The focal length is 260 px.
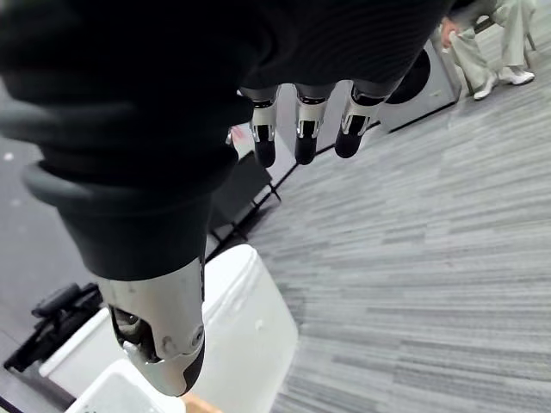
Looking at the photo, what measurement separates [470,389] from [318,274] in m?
0.706

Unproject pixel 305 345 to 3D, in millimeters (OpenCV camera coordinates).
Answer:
(133, 469, 949)

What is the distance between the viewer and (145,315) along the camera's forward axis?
0.187 feet

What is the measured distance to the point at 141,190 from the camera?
4.3cm

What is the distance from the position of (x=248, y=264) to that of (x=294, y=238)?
852mm

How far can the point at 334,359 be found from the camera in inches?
33.04

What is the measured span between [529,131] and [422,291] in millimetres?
988

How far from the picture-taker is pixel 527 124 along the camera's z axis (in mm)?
1217

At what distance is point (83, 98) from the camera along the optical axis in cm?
3.9

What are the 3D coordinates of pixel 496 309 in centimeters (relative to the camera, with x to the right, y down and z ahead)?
(60.9, 24.7, 69.0)

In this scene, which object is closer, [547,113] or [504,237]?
[504,237]

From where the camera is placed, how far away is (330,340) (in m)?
0.907

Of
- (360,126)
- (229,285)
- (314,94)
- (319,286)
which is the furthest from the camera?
(319,286)

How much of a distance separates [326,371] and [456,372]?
353mm

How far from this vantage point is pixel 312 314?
1.054m

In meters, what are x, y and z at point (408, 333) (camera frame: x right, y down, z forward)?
(0.415, 0.346, 0.772)

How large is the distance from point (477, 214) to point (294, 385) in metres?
0.901

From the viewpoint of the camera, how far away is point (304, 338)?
3.199 ft

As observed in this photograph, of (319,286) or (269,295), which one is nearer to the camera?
(269,295)

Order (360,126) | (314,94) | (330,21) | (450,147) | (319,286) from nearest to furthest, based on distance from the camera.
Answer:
(330,21), (314,94), (360,126), (319,286), (450,147)

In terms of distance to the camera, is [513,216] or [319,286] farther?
[319,286]

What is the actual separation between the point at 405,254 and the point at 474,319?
1.150 ft

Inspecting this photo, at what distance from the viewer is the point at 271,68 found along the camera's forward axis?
0.063 m
